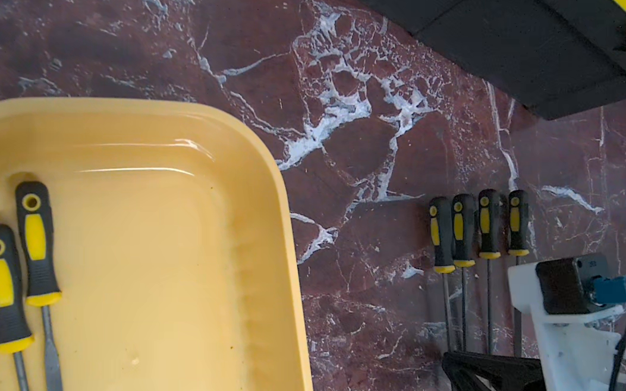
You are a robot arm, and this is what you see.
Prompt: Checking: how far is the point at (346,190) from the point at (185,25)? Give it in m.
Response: 0.162 m

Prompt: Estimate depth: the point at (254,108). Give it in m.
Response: 0.293 m

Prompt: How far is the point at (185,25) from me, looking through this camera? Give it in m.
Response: 0.275 m

